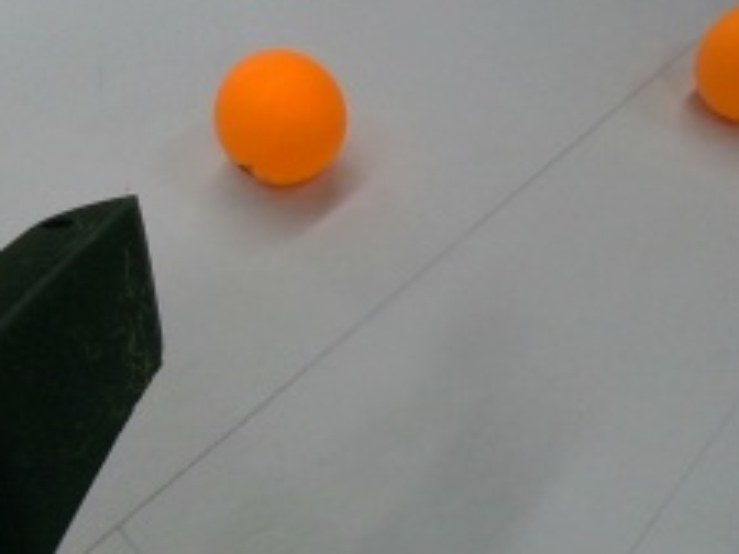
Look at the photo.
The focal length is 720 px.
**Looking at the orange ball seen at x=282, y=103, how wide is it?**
Approximately 3.8 centimeters.

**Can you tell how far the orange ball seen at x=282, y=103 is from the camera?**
Approximately 20.7 centimeters.

